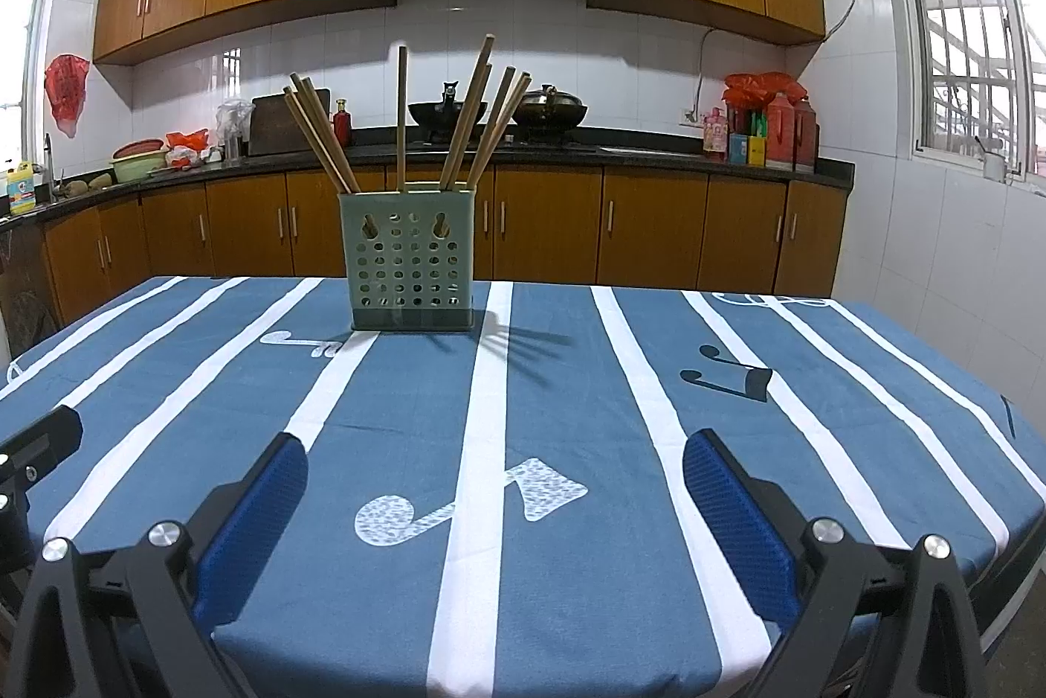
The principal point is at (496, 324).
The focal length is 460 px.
**What is the 3D position of the bottle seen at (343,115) relative to the camera, given as x, y, z in cm with axes x right, y down, z forward?**
(-70.7, -89.4, 188.7)

